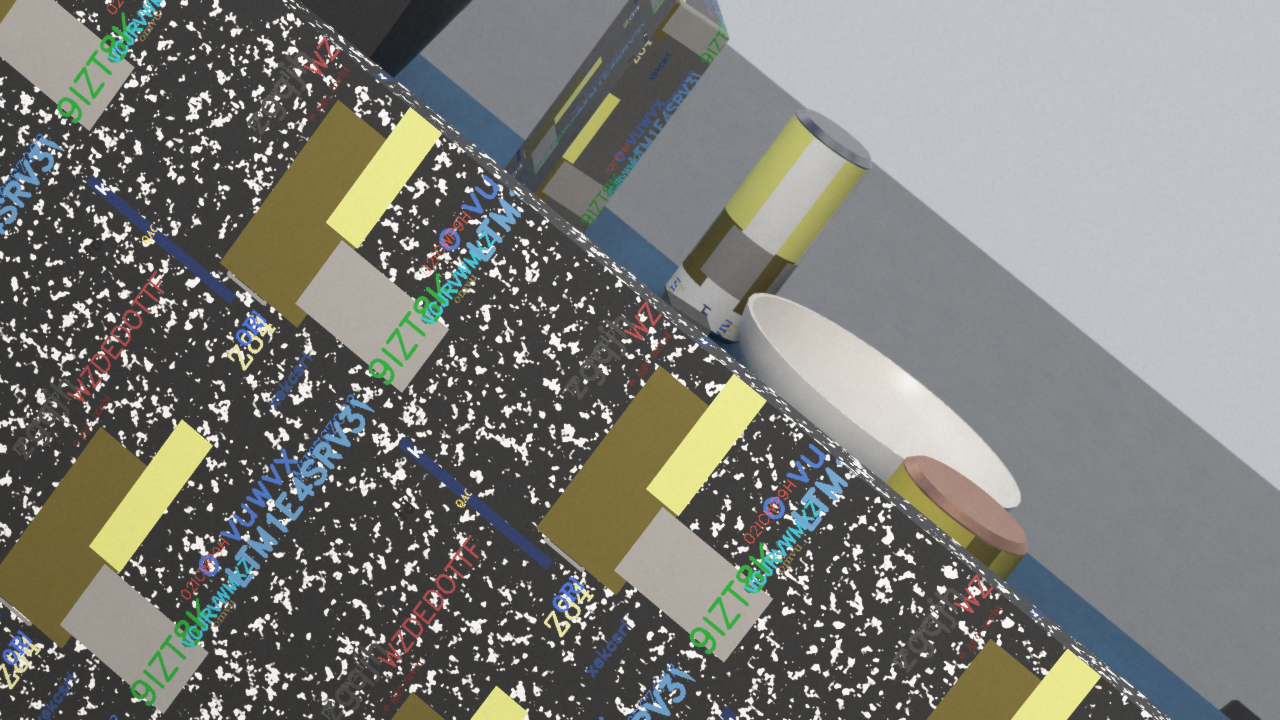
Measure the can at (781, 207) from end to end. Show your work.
Actual size ≈ 13.0 cm
Edges: (703, 312), (842, 128)
Size in the image = sqrt((842 - 703)^2 + (312 - 128)^2) = 231 px
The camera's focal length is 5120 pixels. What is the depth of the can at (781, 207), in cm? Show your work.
Distance = focal length * actual size / size in the image = 5120 * 13.0 / 231 = 288.1 cm
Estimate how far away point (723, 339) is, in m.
2.894
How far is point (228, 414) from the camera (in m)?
2.007
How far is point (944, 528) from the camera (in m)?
2.427
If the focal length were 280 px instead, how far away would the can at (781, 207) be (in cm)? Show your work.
Distance = focal length * actual size / size in the image = 280 * 13.0 / 231 = 15.8 cm
